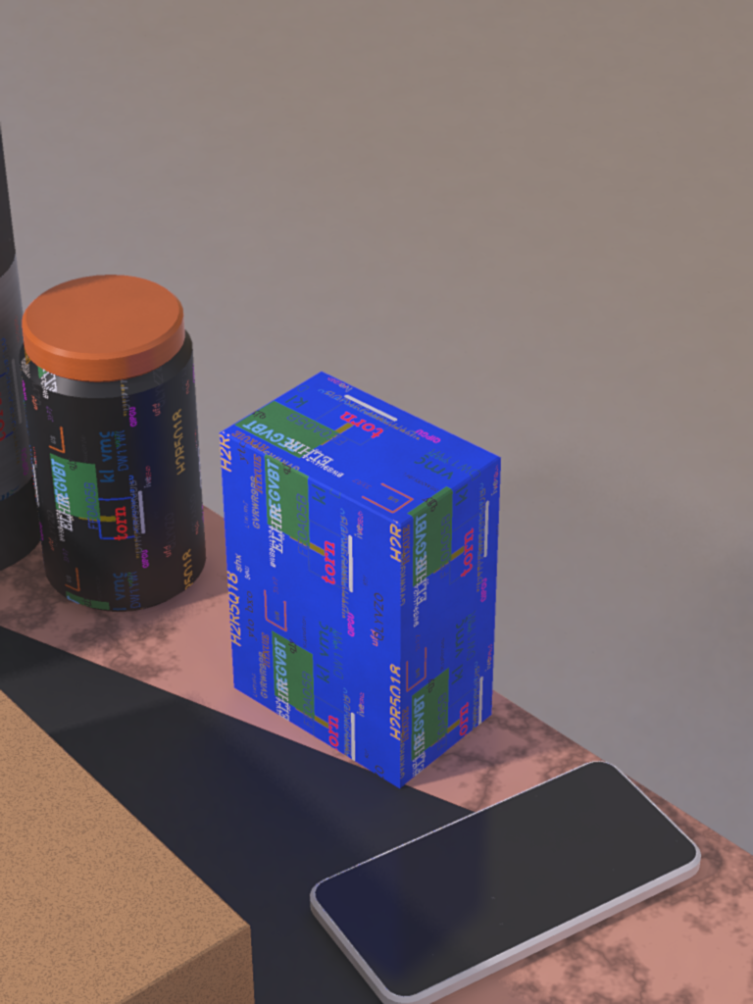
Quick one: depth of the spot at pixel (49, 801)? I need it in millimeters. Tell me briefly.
Estimated at 789 mm.
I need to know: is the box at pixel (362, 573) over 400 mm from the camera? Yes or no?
Yes
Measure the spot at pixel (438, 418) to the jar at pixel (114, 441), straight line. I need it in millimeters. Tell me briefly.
About 1780 mm apart.
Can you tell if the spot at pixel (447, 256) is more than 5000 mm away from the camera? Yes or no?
No
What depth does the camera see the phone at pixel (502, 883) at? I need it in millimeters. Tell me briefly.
Roughly 863 mm from the viewpoint.
